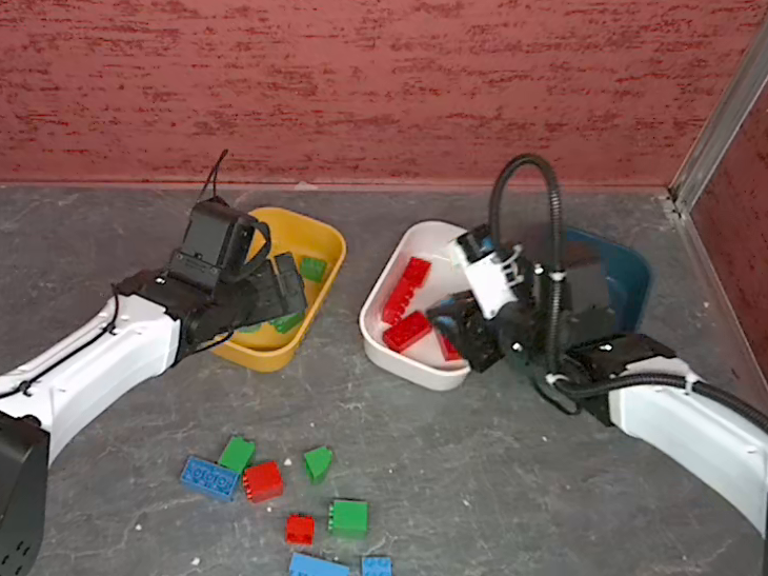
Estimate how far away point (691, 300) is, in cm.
110.8
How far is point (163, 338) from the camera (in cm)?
63.0
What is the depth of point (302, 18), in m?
1.02
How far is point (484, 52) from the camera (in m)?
1.06
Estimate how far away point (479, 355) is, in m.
0.81
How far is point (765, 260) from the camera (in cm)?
107.6
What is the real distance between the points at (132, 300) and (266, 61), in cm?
54.3
